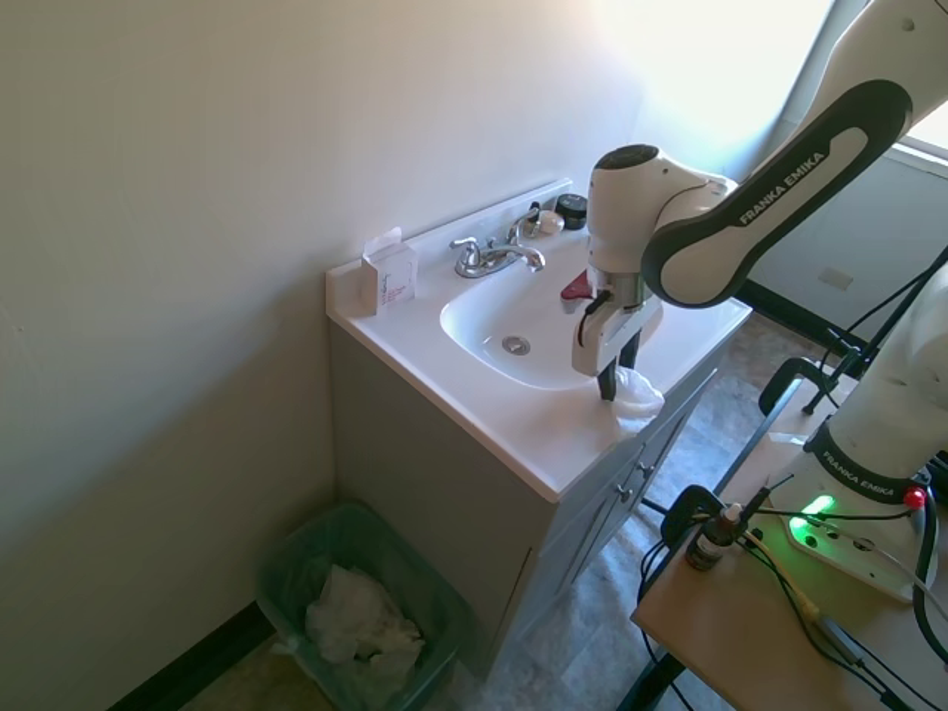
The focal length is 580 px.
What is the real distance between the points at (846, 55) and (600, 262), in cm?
29.9
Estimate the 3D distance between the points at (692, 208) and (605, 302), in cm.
15.9
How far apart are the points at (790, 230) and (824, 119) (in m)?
0.095
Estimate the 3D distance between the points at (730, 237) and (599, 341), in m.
0.206
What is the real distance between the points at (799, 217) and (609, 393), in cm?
36.1
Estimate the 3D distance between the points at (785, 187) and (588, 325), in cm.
25.9
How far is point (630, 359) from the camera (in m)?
0.845
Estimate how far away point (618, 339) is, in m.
0.754
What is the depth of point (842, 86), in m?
0.484
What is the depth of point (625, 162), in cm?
63.0
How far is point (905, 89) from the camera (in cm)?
46.8
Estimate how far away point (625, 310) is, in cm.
73.6
